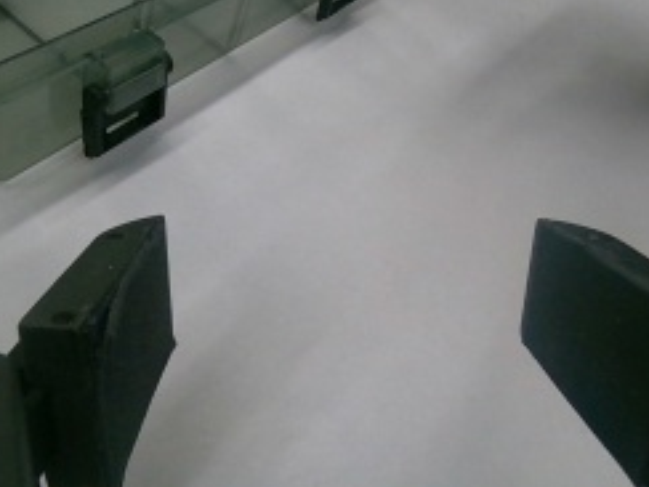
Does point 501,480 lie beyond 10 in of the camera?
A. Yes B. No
B

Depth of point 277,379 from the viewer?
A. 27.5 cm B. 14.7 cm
B

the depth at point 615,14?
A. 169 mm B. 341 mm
B

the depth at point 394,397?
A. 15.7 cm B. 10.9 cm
A

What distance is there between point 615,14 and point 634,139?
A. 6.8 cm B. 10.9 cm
B

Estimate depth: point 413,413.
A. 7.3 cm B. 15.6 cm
B

